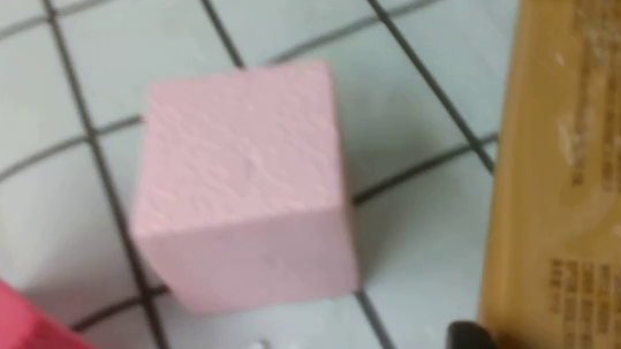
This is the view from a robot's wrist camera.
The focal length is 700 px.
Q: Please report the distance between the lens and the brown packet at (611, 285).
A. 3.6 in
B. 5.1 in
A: B
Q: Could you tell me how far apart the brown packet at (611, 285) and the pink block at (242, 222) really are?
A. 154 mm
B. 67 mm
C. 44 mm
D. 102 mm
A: B
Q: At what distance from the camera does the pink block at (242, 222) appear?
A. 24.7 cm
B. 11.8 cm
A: B
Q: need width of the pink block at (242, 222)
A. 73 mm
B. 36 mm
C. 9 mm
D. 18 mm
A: B
